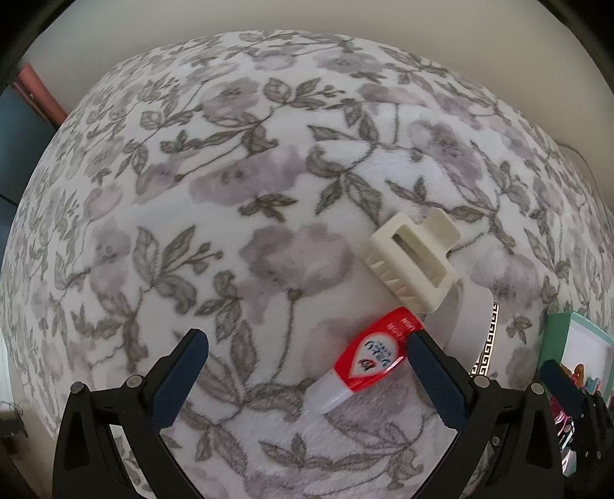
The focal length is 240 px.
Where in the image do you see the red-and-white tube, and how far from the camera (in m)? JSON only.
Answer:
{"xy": [368, 357], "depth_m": 0.111}

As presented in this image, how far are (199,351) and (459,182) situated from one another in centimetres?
20.7

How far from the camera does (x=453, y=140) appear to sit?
0.521 ft

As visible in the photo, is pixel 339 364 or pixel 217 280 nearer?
pixel 339 364

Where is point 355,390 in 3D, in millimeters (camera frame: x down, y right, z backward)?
(66, 26, -109)

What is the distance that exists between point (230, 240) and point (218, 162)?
0.07 m

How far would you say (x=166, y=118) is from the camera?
0.598 feet

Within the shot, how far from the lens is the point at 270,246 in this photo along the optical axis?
0.14 m

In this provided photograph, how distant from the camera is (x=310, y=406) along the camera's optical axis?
0.12 metres

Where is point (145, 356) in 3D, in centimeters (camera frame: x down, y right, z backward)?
(6.6, -11.4, -13.0)

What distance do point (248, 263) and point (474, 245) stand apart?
0.15 meters

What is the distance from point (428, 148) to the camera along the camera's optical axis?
0.16 meters

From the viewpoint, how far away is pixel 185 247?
146mm

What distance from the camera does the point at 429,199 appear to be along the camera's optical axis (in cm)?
14.8

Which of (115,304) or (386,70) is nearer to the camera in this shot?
(115,304)

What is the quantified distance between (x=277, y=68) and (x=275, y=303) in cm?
24.4

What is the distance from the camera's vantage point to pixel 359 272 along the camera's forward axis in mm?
140

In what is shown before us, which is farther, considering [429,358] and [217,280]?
[217,280]
